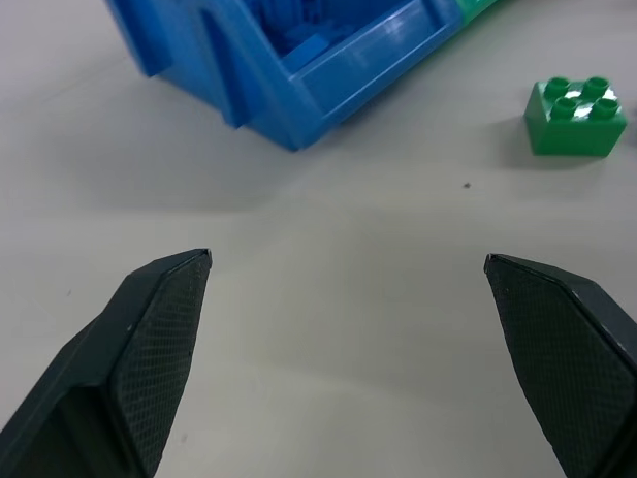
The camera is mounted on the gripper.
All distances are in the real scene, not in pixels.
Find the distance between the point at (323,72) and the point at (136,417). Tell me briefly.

Just about 15.6 cm.

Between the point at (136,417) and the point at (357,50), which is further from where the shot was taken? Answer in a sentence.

The farther one is the point at (357,50).

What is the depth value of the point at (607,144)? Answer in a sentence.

The depth is 17.8 cm.

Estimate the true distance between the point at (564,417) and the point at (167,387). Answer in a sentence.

My estimate is 7.1 cm.

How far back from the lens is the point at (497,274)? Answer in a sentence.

Its depth is about 9.8 cm.

